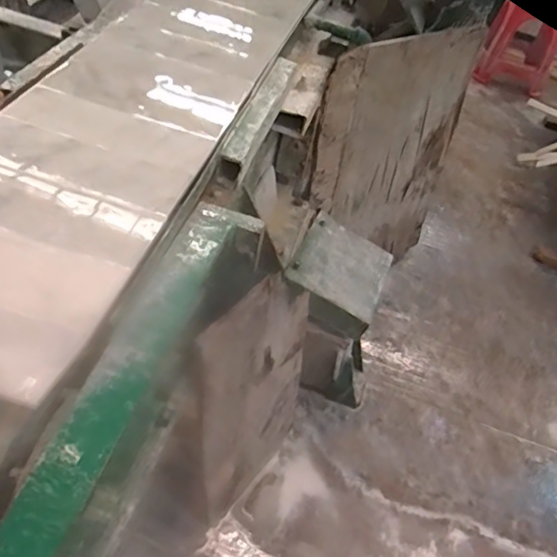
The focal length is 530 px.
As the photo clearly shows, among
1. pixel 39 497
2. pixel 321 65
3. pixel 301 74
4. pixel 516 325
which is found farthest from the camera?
pixel 516 325

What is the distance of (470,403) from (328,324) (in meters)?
0.523

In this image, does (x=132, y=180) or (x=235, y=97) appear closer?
(x=132, y=180)

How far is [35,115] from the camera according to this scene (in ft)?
2.552

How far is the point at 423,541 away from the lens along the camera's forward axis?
3.939 feet

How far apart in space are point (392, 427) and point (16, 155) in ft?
3.520

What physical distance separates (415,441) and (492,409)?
252 millimetres

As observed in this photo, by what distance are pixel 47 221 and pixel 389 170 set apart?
3.338ft

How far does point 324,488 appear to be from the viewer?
1231 mm

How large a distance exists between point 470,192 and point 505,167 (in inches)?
9.66

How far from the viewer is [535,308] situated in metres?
1.705

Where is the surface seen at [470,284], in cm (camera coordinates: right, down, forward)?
(63.2, 2.0, 175.5)

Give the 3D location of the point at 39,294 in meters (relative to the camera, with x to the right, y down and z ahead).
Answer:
(-0.247, 0.017, 0.552)

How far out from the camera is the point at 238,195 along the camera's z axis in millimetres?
1006

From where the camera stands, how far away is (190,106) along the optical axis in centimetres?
86.1

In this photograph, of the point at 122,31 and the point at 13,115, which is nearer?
the point at 13,115

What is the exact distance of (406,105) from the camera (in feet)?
4.384

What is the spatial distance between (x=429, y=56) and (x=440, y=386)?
856 mm

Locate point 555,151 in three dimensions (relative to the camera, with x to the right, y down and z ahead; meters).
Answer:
(0.936, -0.430, 1.807)

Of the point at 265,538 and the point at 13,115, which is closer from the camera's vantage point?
the point at 13,115

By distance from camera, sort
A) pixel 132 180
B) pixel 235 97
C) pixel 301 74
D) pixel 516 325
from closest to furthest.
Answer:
pixel 132 180 < pixel 235 97 < pixel 301 74 < pixel 516 325

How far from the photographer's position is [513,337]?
161.7cm

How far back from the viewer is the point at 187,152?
78.4 cm
